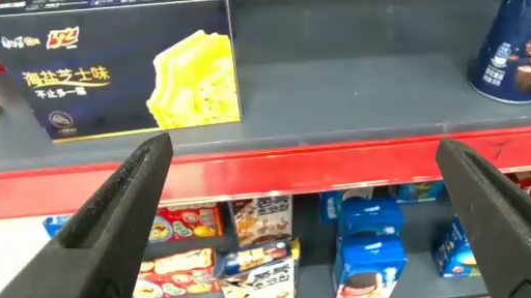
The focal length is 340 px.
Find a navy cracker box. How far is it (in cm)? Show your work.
Pixel: (115, 57)
Endpoints: (7, 72), (231, 49)
Span in pixels = sqrt((231 - 7)**2 + (72 - 49)**2) = 225 px
Physical span ~ 15.8 cm
Distance from the camera = focal length * physical span / span in pixels = 340 * 15.8 / 225 = 23.9 cm
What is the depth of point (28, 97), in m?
0.253
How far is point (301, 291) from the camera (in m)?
0.602
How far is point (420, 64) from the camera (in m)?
0.359
